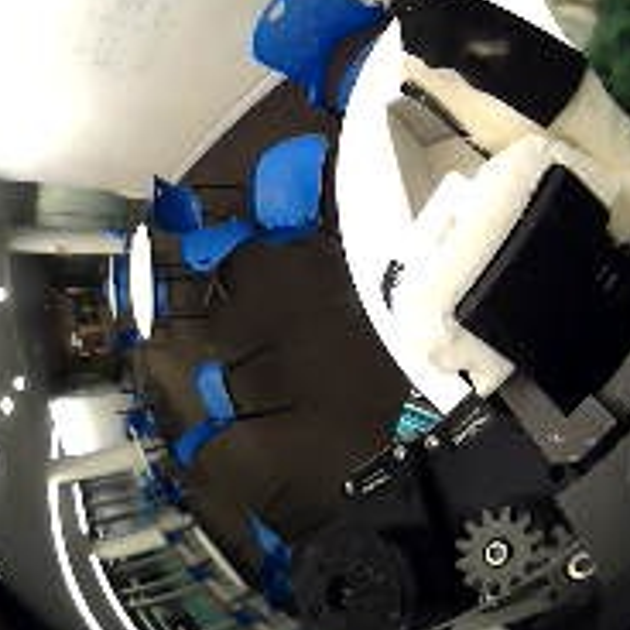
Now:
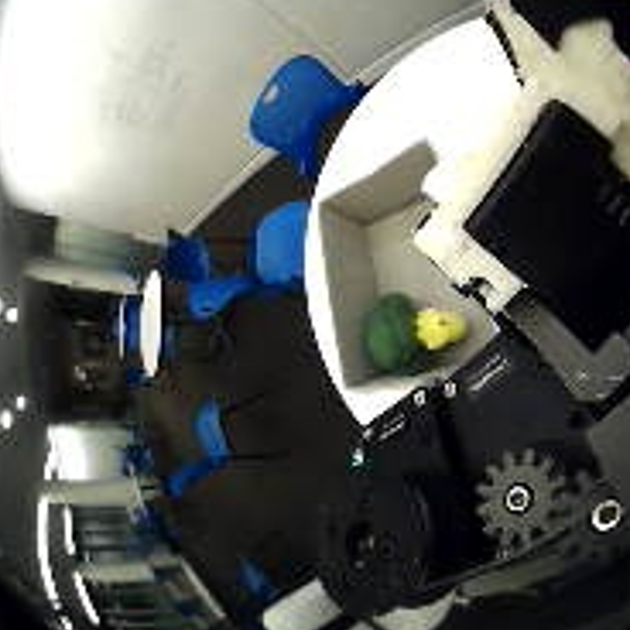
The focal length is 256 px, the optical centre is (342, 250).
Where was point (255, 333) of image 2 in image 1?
[254, 283]
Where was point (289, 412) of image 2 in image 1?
[294, 364]
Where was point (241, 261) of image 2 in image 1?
[237, 207]
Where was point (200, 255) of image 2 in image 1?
[189, 203]
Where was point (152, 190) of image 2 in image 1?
[134, 138]
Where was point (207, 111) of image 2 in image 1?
[193, 44]
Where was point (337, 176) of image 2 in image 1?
[377, 89]
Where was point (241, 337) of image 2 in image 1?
[239, 288]
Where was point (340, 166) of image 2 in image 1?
[381, 77]
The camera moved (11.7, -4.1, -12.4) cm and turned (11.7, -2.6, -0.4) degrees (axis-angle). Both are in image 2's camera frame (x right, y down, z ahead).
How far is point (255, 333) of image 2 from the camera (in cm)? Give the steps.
In image 1: (254, 283)
Lens distortion: small
Without the rotation = (254, 283) rotated by (-11.7, 2.6, 0.4) degrees = (263, 337)
Shift in x = 263 − 255 = 8 px, too small to triangulate
Depth ≈ 211.7 cm
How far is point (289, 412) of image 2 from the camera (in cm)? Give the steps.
In image 1: (294, 364)
Lens distortion: too large to triangulate
Depth ≈ 167.4 cm
